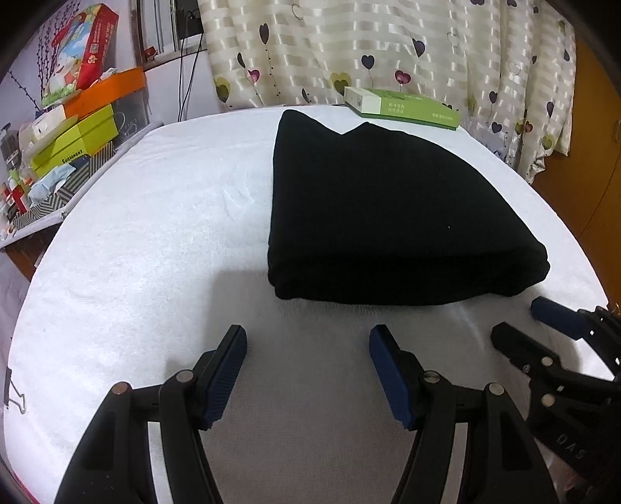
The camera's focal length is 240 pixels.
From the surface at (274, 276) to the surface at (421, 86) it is 755 mm.
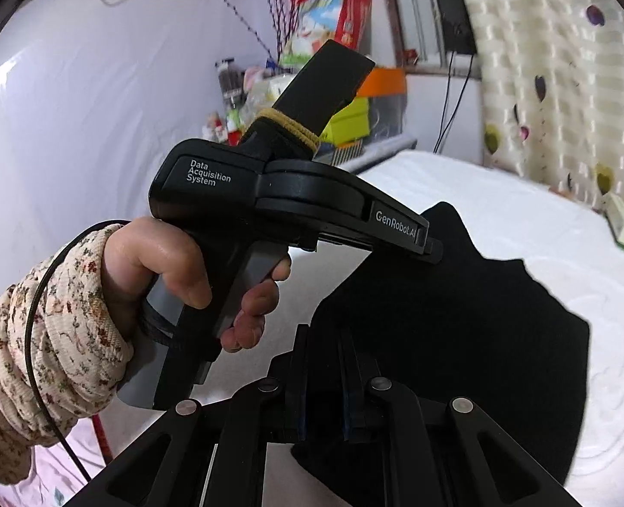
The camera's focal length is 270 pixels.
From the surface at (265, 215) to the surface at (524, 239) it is 328 mm.
